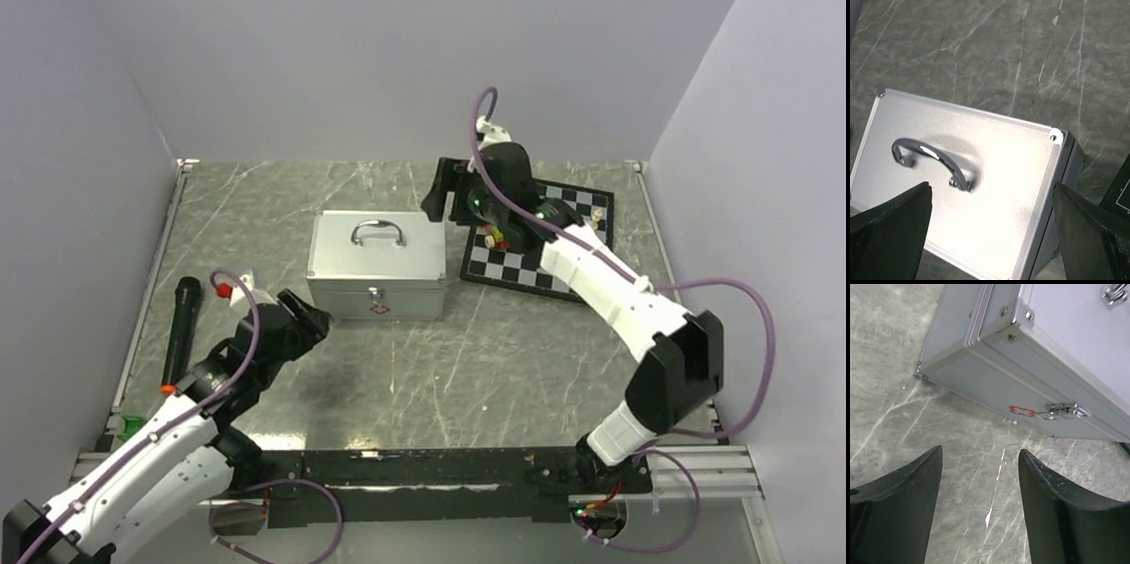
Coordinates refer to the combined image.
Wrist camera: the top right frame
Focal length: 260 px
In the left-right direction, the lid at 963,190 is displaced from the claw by 3.2 cm left.
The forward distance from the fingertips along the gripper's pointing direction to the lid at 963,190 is 5.7 cm.
